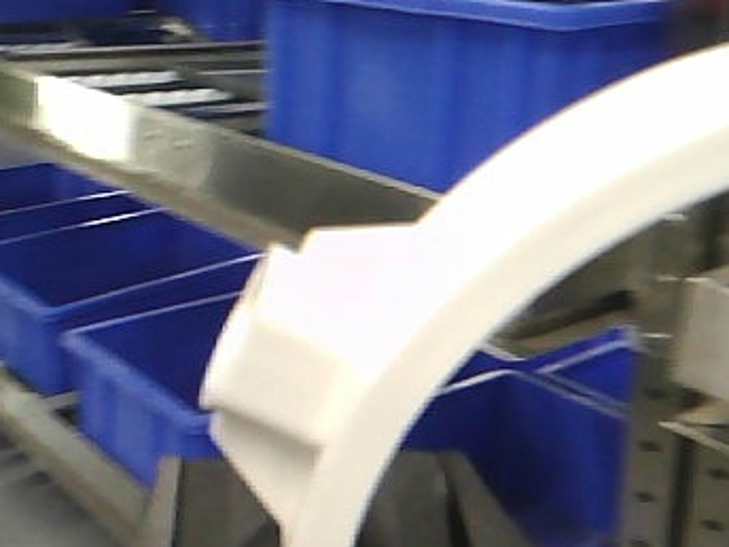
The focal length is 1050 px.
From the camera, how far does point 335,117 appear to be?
3.036 feet

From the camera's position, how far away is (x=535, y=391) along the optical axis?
142.0cm

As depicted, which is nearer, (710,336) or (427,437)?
(710,336)

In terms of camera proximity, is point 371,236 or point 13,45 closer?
point 371,236

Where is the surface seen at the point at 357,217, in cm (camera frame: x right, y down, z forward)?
(-0.6, -4.4, 83.2)

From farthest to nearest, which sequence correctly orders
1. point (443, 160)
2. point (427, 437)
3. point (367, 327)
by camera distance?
point (427, 437) → point (443, 160) → point (367, 327)

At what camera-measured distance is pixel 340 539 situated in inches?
3.50

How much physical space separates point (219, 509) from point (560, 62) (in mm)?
712

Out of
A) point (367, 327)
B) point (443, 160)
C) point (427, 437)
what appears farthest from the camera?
point (427, 437)

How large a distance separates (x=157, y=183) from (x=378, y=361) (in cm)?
91.6

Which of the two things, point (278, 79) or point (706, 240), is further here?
point (278, 79)

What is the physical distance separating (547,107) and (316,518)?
0.71 meters

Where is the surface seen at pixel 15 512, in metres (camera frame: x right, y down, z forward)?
(-0.627, 0.430, 1.882)

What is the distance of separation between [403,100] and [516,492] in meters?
0.77

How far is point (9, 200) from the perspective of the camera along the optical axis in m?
2.24

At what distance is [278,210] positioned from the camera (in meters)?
0.92

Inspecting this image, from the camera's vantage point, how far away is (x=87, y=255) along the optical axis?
6.274 feet

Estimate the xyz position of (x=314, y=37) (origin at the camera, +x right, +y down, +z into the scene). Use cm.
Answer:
(-4.4, -20.7, 91.7)

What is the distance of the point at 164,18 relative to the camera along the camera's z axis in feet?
5.94

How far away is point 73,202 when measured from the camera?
2.04 meters

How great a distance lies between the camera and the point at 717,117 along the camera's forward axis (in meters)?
0.08

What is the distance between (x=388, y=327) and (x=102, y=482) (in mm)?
1406
